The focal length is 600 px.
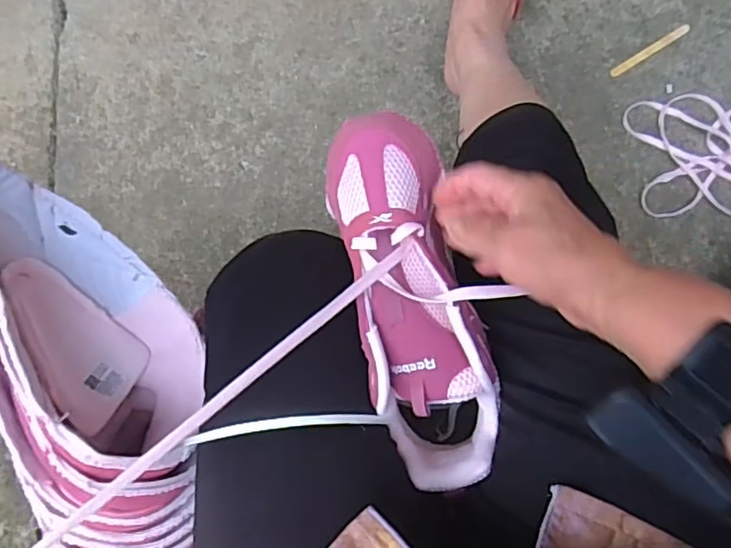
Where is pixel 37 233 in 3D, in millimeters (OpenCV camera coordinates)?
(-245, -30, 448)

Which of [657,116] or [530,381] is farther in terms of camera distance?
[657,116]

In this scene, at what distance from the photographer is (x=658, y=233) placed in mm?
731

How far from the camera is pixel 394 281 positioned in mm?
385

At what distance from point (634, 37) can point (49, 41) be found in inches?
31.70

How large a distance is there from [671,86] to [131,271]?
0.674m

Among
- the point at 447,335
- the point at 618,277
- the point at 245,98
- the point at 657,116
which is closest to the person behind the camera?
the point at 618,277

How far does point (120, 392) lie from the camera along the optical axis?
18.26 inches

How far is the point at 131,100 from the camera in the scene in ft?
2.760

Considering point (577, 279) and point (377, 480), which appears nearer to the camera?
point (577, 279)

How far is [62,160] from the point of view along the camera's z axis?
2.778ft

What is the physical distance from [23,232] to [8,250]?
1.8 centimetres

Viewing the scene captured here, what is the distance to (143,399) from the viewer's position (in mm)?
502

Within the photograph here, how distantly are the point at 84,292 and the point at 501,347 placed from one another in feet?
1.042

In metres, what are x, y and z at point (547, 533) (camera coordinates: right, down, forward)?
(0.099, 0.142, 0.324)

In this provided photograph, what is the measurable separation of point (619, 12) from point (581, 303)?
623 mm

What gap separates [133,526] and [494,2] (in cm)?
63.1

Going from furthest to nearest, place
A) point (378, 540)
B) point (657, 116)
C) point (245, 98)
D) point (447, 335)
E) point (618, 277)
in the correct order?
point (245, 98), point (657, 116), point (447, 335), point (378, 540), point (618, 277)

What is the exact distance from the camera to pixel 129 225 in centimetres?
81.6

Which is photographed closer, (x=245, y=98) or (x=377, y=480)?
(x=377, y=480)

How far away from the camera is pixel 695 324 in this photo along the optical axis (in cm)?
27.4

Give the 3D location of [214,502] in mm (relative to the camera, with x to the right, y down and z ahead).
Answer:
(-96, 146, 382)

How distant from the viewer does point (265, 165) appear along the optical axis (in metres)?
0.805
